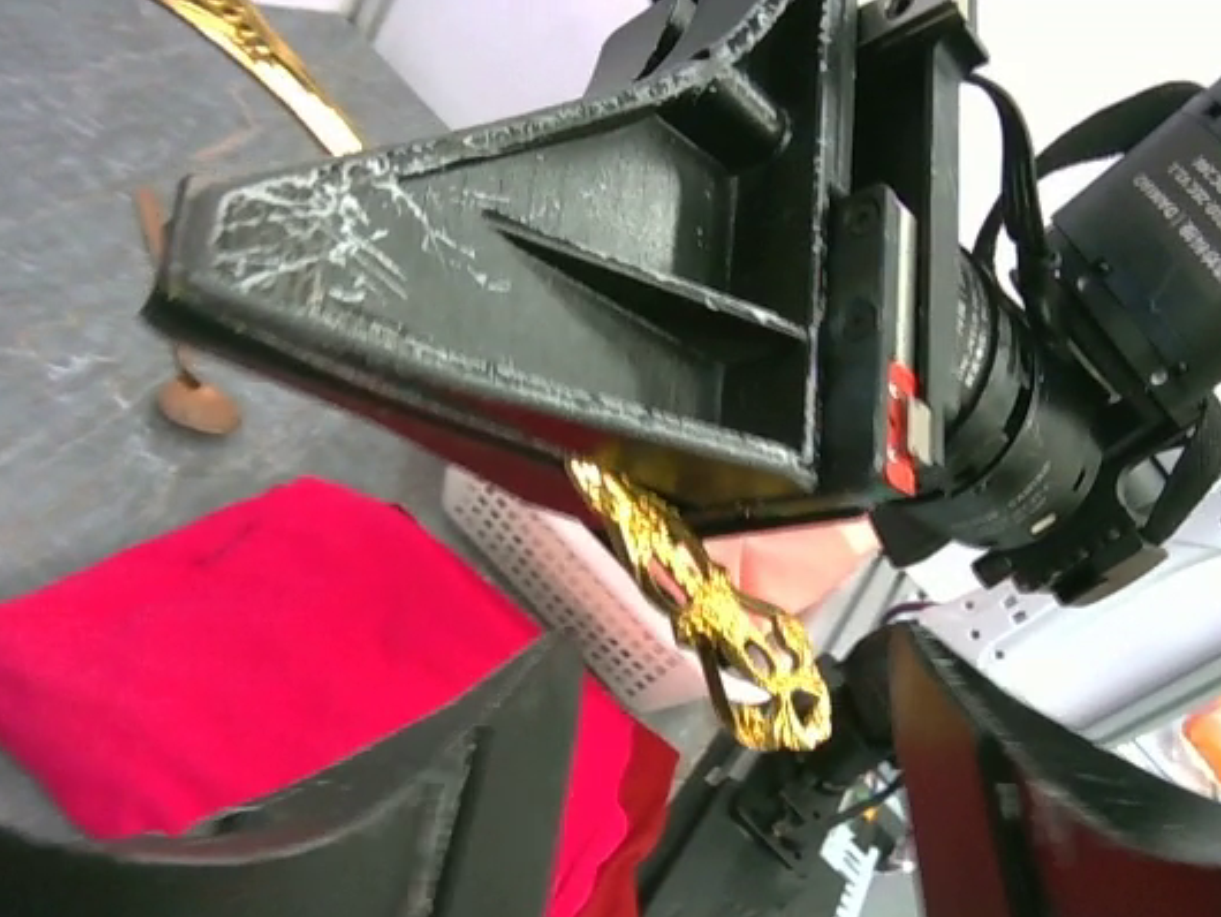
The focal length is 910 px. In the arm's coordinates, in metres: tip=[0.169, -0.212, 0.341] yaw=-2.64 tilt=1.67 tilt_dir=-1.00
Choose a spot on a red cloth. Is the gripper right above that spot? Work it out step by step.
Red cloth: at (252, 646)
Where the gripper would land: (733, 646)
Gap right in the image: about -0.052 m
Gap up in the image: about 0.171 m
Image right, in the arm's axes = (cos(yaw), sin(yaw)) = (cos(-2.64), sin(-2.64)) = (-0.877, -0.481)
Image up, in the arm's axes = (-sin(yaw), cos(yaw)) = (0.481, -0.877)
Move = gap right * image right + gap up * image up = -0.052 * (-0.877, -0.481) + 0.171 * (0.481, -0.877) = (0.128, -0.125) m
Goal = tip + move = (0.169, -0.212) + (0.128, -0.125) = (0.297, -0.337) m
Length of the move = sqrt(0.128^2 + (-0.125)^2) = 0.179 m
Lined up (within 0.02 m)? 0.179 >= 0.02, so no
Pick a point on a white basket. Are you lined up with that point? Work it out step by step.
White basket: at (549, 558)
Where the gripper would land: (733, 646)
Gap right in the image: about 0.071 m (measured in the arm's xy plane; from this camera angle, the point appears left of the landing spot)
Gap up in the image: about 0.281 m
Image right, in the arm's axes = (cos(yaw), sin(yaw)) = (cos(-2.64), sin(-2.64)) = (-0.877, -0.481)
Image up, in the arm's axes = (-sin(yaw), cos(yaw)) = (0.481, -0.877)
Move = gap right * image right + gap up * image up = 0.071 * (-0.877, -0.481) + 0.281 * (0.481, -0.877) = (0.073, -0.281) m
Goal = tip + move = (0.169, -0.212) + (0.073, -0.281) = (0.242, -0.493) m
Length of the move = sqrt(0.073^2 + (-0.281)^2) = 0.290 m
Lined up (within 0.02 m)? 0.290 >= 0.02, so no
